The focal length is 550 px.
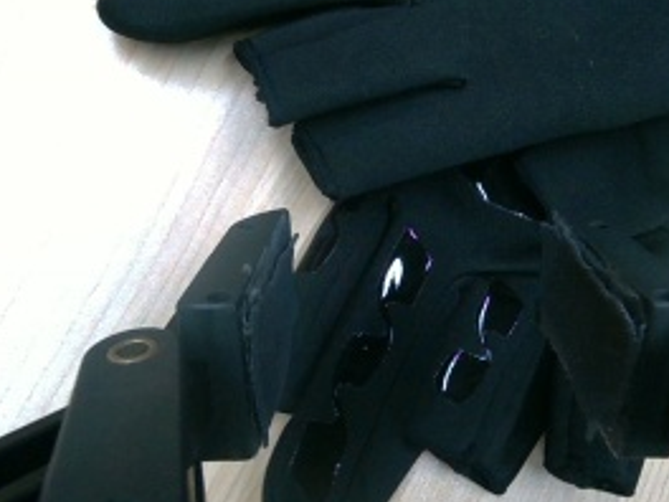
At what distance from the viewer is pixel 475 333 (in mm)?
131

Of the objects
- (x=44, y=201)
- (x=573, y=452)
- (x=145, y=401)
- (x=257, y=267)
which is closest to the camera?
(x=145, y=401)

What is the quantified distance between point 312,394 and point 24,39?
0.118m

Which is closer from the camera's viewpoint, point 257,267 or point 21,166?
point 257,267

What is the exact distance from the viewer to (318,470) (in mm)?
125

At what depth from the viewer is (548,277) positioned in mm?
101

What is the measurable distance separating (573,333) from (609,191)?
68 millimetres

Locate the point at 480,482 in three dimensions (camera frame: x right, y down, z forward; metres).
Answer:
(0.037, 0.059, 0.134)

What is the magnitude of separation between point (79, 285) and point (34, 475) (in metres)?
0.081

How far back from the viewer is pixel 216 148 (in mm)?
150

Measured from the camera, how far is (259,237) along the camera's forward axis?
100 millimetres

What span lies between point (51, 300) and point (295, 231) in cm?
6.1

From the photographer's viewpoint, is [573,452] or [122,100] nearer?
[573,452]

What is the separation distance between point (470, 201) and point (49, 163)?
107mm

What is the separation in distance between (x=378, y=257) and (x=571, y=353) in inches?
2.16

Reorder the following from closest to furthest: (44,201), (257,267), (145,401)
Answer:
(145,401) → (257,267) → (44,201)

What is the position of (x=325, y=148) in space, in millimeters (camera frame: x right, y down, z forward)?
(-2, -25, 135)

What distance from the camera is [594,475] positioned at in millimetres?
121

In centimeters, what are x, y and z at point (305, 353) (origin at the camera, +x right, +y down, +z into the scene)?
(-0.7, 2.5, 13.2)

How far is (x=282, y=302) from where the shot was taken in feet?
0.323

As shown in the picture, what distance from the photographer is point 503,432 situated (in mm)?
130

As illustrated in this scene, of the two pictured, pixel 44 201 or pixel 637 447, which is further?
pixel 44 201

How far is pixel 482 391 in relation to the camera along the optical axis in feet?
0.423
